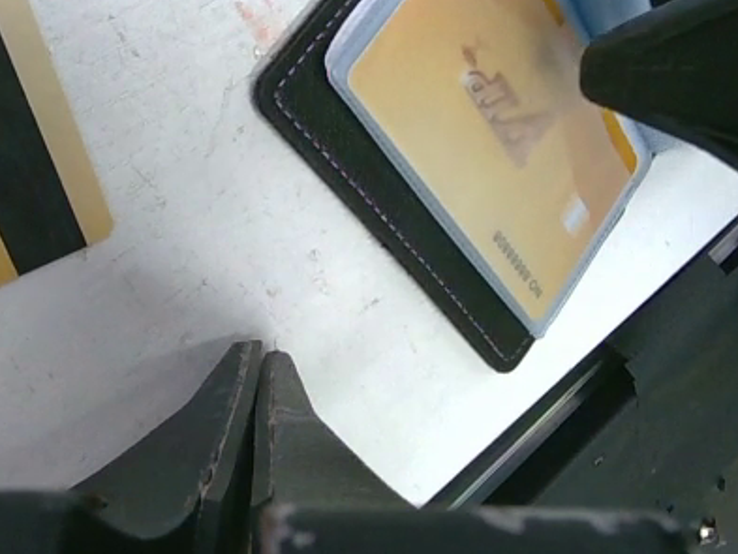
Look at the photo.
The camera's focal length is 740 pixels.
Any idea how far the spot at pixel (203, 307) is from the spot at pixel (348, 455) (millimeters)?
61
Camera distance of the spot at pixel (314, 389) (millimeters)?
164
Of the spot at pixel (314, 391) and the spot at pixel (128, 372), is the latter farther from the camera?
No
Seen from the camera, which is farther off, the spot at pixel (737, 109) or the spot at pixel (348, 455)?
spot at pixel (737, 109)
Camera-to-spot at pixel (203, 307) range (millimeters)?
142
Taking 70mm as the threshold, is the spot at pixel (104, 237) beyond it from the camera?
Yes
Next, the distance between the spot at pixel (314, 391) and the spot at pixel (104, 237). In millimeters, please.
60
